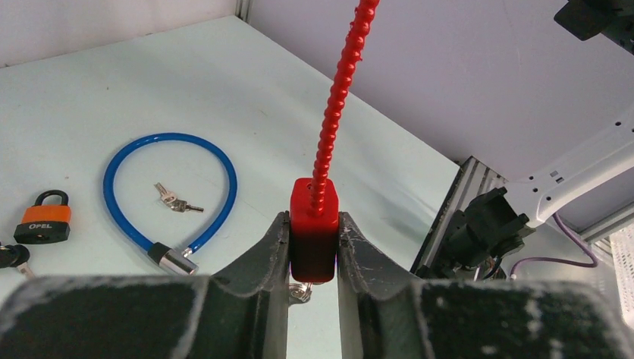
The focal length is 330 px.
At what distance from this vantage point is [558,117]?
63.9 cm

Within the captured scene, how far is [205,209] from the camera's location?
0.472 meters

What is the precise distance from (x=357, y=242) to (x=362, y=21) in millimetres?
65

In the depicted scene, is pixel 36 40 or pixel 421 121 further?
pixel 421 121

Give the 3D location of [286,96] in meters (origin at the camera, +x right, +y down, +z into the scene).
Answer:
(-0.066, -0.179, 0.708)

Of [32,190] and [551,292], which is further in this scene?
[32,190]

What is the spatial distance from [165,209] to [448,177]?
0.560 meters

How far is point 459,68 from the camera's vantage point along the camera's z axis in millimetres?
690

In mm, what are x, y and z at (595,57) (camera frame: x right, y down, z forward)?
(490, -215, 562)

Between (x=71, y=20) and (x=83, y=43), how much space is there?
4.5 centimetres

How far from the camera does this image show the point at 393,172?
2.162ft

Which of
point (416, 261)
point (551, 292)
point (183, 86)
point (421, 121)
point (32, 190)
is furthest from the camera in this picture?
point (421, 121)

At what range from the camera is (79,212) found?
1.357ft

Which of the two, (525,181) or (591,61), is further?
(591,61)

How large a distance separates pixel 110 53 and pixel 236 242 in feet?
1.518

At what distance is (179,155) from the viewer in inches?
20.46

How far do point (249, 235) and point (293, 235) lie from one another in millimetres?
364

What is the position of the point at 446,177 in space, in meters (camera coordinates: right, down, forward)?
(0.281, -0.005, 0.705)

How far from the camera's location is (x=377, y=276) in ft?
0.255

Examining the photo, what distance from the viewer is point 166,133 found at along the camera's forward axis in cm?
52.9

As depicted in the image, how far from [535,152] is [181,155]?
0.712 metres

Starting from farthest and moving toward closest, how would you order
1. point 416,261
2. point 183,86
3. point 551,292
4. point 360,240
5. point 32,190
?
point 183,86 → point 416,261 → point 32,190 → point 360,240 → point 551,292

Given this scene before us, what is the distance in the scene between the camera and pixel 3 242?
1.202 ft
